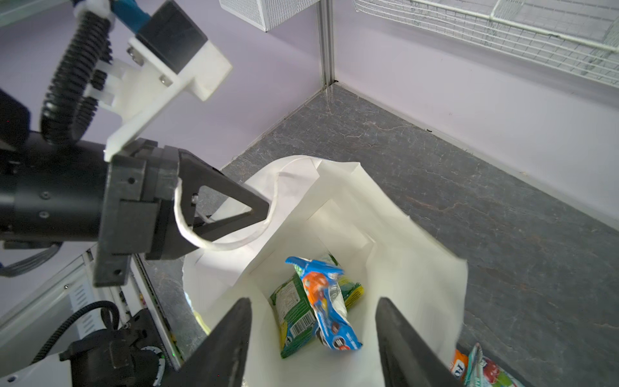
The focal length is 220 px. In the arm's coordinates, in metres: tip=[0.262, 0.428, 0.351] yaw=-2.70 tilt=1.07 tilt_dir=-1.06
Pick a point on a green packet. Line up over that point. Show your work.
Green packet: at (295, 335)
Spot straight below the gripper: (331, 334)
Offset right in the picture ≈ -0.049 m
Offset up in the picture ≈ 0.001 m
Picture right, in the arm's axes = (cos(yaw), sin(yaw)) = (cos(-2.70), sin(-2.70)) = (-0.904, -0.427)
Picture up, in the arm's axes = (-sin(yaw), cos(yaw)) = (0.427, -0.904)
Move = offset right × picture right + offset up × picture up = -0.049 × (-0.904, -0.427) + 0.001 × (0.427, -0.904) = (0.045, 0.020) m
Goal = tip + move = (0.262, 0.428) + (0.045, 0.020) = (0.307, 0.448) m
Distance to move = √(0.045² + 0.020²) = 0.049 m
Lined up before the move (within 0.02 m)? 0.049 ≥ 0.02, so no
